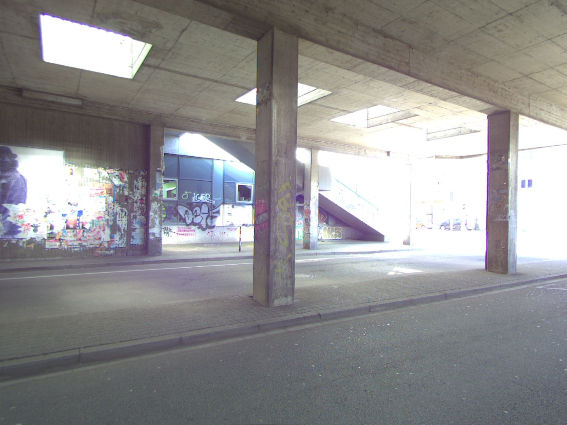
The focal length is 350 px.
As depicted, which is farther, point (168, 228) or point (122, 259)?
point (168, 228)

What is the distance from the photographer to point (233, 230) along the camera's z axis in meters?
17.9

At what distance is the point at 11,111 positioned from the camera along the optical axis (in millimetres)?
10008

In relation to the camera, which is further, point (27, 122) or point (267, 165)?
point (27, 122)

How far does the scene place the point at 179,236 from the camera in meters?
16.4

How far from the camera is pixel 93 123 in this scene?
1124 cm

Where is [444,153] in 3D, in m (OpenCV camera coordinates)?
(8.89, -3.14, 19.66)

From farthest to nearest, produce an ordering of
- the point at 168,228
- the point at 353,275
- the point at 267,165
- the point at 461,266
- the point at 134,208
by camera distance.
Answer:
the point at 168,228, the point at 134,208, the point at 461,266, the point at 353,275, the point at 267,165

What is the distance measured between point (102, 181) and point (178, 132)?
212 inches

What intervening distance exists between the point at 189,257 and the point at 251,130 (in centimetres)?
736

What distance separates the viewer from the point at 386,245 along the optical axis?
700 inches

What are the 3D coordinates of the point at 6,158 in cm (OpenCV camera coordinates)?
(-817, -154, 998)

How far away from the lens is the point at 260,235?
5.28 meters

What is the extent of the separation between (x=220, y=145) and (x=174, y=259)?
6111 mm

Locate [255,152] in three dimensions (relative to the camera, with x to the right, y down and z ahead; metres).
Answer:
(-0.44, -0.90, 5.46)

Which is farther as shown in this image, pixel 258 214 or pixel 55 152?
pixel 55 152

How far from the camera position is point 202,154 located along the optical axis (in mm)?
16871

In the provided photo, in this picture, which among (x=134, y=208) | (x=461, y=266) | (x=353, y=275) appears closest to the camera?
(x=353, y=275)

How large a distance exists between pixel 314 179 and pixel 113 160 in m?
8.50

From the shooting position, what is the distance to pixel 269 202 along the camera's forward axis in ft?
17.1

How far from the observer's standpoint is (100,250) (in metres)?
11.4

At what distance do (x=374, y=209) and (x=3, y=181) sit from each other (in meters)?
17.5

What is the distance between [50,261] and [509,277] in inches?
476
